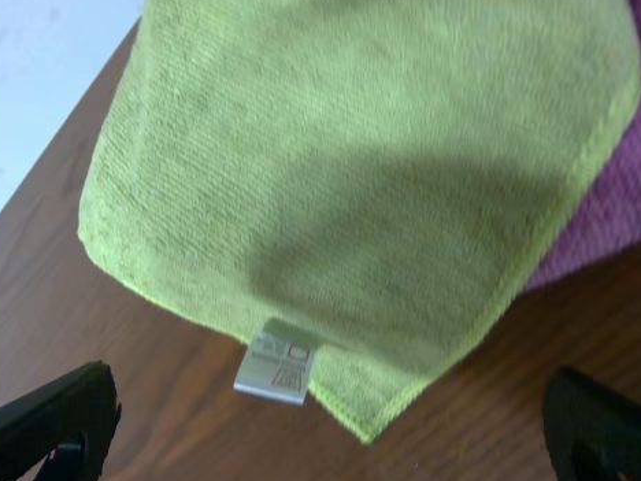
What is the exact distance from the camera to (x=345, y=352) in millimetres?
143

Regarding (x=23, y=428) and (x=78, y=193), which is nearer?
(x=23, y=428)

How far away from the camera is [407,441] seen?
5.58 inches

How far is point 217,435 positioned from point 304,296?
0.096m

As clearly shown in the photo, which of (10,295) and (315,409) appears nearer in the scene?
(315,409)

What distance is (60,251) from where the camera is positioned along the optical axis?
34.7 centimetres

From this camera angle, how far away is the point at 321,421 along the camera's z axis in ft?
0.536

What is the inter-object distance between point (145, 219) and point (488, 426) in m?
0.128

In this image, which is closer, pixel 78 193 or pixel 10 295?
pixel 78 193

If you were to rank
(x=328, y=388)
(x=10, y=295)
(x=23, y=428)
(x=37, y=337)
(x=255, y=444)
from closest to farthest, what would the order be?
1. (x=23, y=428)
2. (x=328, y=388)
3. (x=255, y=444)
4. (x=37, y=337)
5. (x=10, y=295)

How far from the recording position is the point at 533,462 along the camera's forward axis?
119mm

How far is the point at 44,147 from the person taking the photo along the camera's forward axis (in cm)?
44.3

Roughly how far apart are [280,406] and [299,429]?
0.043 feet

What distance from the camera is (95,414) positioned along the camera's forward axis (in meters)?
0.088

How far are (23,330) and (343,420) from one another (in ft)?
1.024

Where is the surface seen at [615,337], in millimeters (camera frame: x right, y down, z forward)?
(77, 25, 115)

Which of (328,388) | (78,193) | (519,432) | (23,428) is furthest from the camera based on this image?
(78,193)

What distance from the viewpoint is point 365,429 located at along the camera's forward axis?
0.146m

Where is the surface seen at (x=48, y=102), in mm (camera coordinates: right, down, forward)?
(-256, -130, 417)

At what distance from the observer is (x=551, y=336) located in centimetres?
12.4

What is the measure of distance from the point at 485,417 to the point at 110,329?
8.90 inches

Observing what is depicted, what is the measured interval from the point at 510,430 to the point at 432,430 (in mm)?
24

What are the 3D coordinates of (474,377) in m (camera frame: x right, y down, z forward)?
(0.047, 0.042, 0.134)
